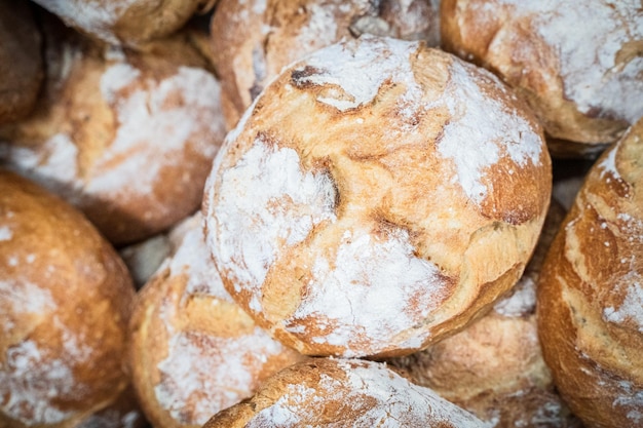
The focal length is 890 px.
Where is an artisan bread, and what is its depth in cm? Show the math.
Pixel: (376, 198)
Opposite edges: (222, 272), (536, 124)
Span in the image = √((536 - 222)² + (272 - 124)²) = 347 px
Physical span ≈ 19.0 cm
Distance = focal length · physical span / span in the image = 890 · 19.0 / 347 = 48.7 cm
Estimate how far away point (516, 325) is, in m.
0.547
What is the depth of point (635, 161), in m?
0.504
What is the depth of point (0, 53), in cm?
61.2
